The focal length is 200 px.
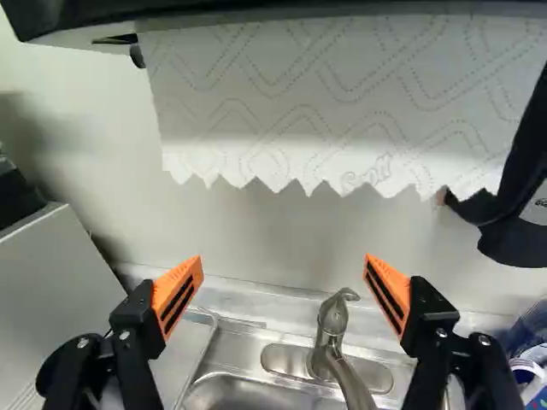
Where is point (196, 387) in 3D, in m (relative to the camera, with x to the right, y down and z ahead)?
(-0.167, 0.343, 0.399)

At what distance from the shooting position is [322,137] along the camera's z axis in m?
0.116

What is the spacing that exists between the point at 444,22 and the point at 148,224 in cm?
52.9

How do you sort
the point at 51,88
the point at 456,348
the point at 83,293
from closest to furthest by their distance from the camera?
the point at 456,348, the point at 51,88, the point at 83,293

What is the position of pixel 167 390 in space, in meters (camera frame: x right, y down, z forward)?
(-0.218, 0.342, 0.387)

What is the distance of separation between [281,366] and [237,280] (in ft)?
0.658

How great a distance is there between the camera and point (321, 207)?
349 millimetres

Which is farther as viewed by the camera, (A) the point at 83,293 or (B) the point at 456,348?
(A) the point at 83,293

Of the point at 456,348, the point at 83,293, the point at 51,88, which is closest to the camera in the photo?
the point at 456,348

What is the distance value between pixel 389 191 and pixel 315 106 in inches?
2.49

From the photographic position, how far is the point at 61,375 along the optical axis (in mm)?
85

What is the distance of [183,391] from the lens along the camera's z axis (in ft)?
1.237

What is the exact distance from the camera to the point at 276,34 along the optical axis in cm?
9.8

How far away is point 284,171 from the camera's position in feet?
0.407

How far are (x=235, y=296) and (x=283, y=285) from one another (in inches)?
4.63

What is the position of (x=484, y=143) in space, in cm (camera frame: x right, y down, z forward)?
(10.5, -3.7, 10.3)

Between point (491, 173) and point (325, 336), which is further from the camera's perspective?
point (325, 336)

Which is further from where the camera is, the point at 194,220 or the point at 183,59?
the point at 194,220

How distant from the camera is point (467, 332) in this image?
1.308ft

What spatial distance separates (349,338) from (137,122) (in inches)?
23.45

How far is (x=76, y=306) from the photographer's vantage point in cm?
38.6

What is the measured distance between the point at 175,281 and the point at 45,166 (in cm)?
52.7

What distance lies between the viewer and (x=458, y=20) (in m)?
0.083
